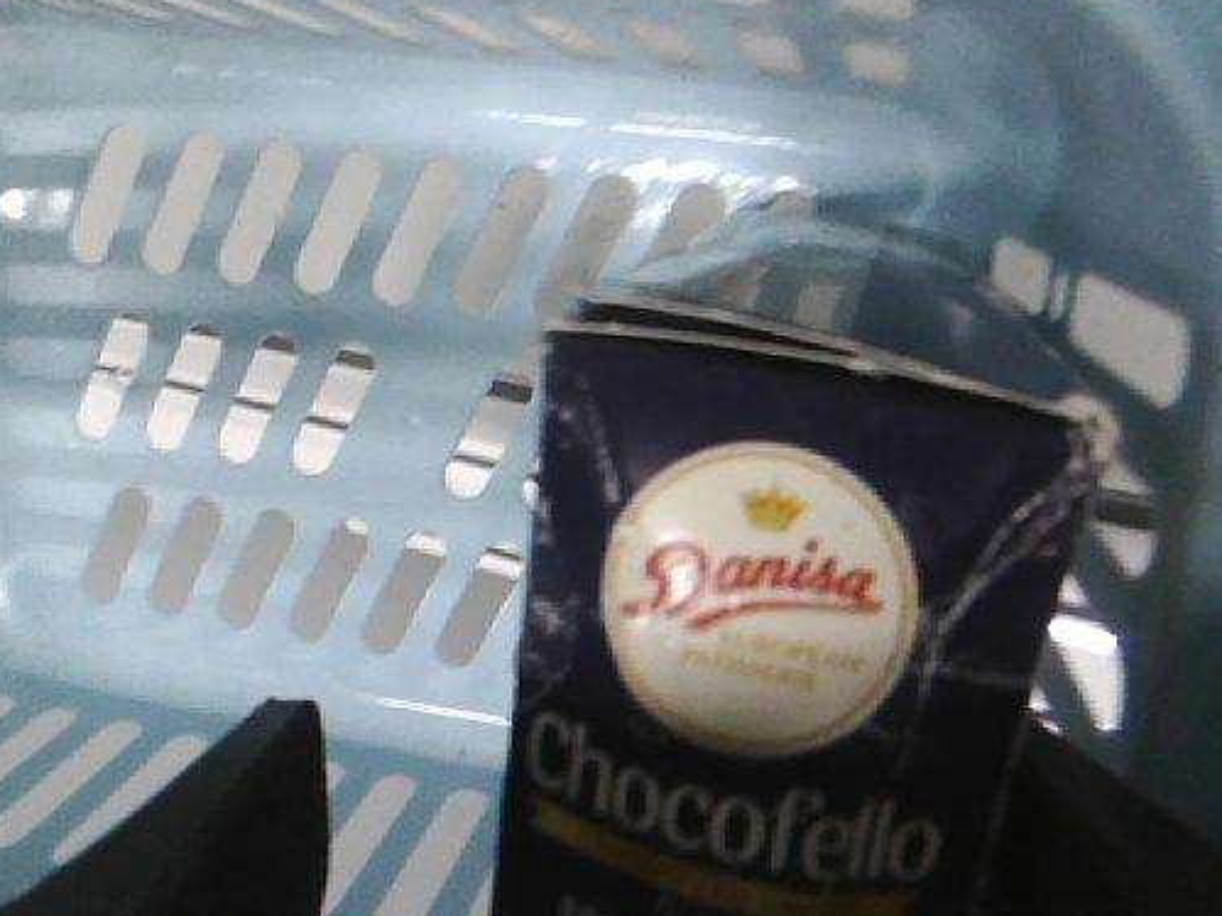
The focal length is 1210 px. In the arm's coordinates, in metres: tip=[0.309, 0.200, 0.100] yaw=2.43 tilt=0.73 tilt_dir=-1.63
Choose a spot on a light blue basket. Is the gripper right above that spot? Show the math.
Light blue basket: at (214, 219)
Where the gripper would land: (622, 779)
Error right in the picture ≈ -0.134 m
Error up in the picture ≈ 0.109 m
Picture right, in the arm's axes = (cos(yaw), sin(yaw)) = (cos(2.43), sin(2.43)) = (-0.757, 0.653)
Picture up, in the arm's axes = (-sin(yaw), cos(yaw)) = (-0.653, -0.757)
Move = error right × picture right + error up × picture up = -0.134 × (-0.757, 0.653) + 0.109 × (-0.653, -0.757) = (0.030, -0.170) m
New position = tip + move = (0.309, 0.200) + (0.030, -0.170) = (0.339, 0.030) m
Length of the move = √(0.030² + (-0.170)²) = 0.173 m
Lined up (within 0.02 m)? 0.173 ≥ 0.02, so no
